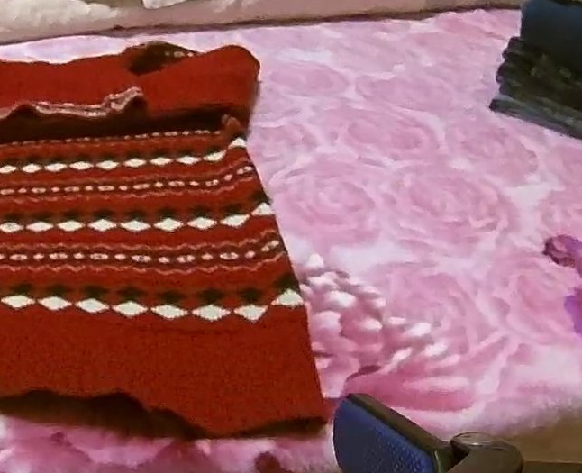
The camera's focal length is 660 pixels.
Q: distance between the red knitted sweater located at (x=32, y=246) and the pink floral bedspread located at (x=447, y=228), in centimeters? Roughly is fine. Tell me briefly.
~31 cm

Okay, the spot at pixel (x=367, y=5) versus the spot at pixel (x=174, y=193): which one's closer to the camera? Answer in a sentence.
The spot at pixel (x=174, y=193) is closest.

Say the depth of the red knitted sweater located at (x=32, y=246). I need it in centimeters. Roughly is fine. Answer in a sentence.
It's roughly 45 cm from the lens.

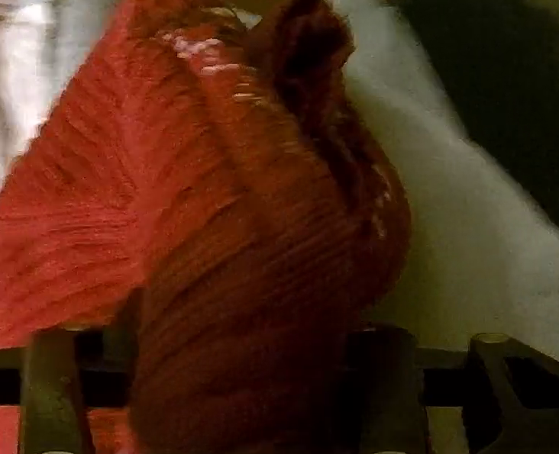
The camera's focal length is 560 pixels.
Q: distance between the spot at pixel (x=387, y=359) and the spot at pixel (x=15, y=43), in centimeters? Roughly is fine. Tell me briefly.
~59 cm

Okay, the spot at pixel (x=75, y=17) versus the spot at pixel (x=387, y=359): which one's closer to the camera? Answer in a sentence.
The spot at pixel (x=387, y=359) is closest.

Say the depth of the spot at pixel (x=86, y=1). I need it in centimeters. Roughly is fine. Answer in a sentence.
It's roughly 55 cm from the lens.

